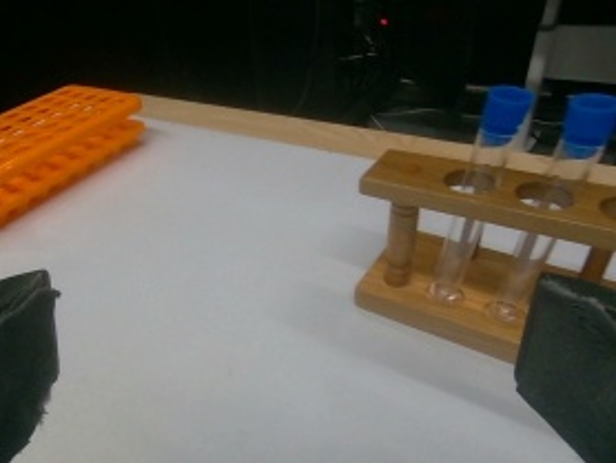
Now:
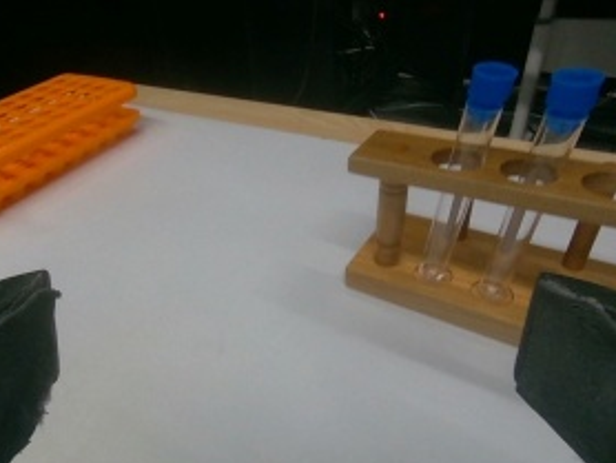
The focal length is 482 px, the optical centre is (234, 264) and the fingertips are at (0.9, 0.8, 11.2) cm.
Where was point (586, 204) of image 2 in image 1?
[604, 231]
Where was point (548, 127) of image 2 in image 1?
[565, 151]
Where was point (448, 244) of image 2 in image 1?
[461, 264]
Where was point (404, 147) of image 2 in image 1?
[416, 168]
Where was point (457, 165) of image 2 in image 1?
[470, 187]
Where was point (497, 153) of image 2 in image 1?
[512, 176]
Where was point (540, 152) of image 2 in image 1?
[557, 175]
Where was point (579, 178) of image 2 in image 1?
[597, 203]
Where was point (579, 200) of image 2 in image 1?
[597, 227]
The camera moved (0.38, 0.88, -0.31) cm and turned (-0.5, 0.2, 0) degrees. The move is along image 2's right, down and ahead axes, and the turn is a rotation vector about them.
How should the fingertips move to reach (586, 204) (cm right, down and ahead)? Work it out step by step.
Match in image 1: (604, 231)
Lens distortion: small
With the camera's turn undone = (604, 231) rotated by (0.5, -0.2, 0) degrees = (602, 227)
Shift in y = 227 − 204 = 23 px
Pixels from centre = 227 − 264 = -37 px
Depth = (focal length × move down − pixels from centre × move ahead) ÷ shift = (482 × 0.88 − (-37) × (-0.31)) ÷ 23 = (424.16 − 11.47) ÷ 23 = 412.69 ÷ 23 = 17.9 cm
Right of the camera = (x − centre x) × depth ÷ focal length = (586 − 234) × 17.9 ÷ 482 = 13.1 cm
Down from the camera = (y − centre y) × depth ÷ focal length = (204 − 264) × 17.9 ÷ 482 = -2.2 cm
Offset = (right, down, depth) − fingertips = (13.1, -2.2, 17.9) − (0.9, 0.8, 11.2) = (12.2, -3.0, 6.7) cm
Between the fingers? no
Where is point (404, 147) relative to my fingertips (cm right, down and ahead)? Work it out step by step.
Match in image 1: (416, 168)
Lens distortion: small
With the camera's turn undone = (416, 168) rotated by (0.5, -0.2, 0) degrees = (414, 164)
Shift in y = 164 − 147 = 17 px
Pixels from centre = 164 − 264 = -100 px
Depth = (focal length × move down − pixels from centre × move ahead) ÷ shift = (482 × 0.88 − (-100) × (-0.31)) ÷ 17 = (424.16 − 31) ÷ 17 = 393.16 ÷ 17 = 23.1 cm
Right of the camera = (x − centre x) × depth ÷ focal length = (404 − 234) × 23.1 ÷ 482 = 8.1 cm
Down from the camera = (y − centre y) × depth ÷ focal length = (147 − 264) × 23.1 ÷ 482 = -5.6 cm
Offset = (right, down, depth) − fingertips = (8.1, -5.6, 23.1) − (0.9, 0.8, 11.2) = (7.2, -6.4, 11.9) cm
Between the fingers? no
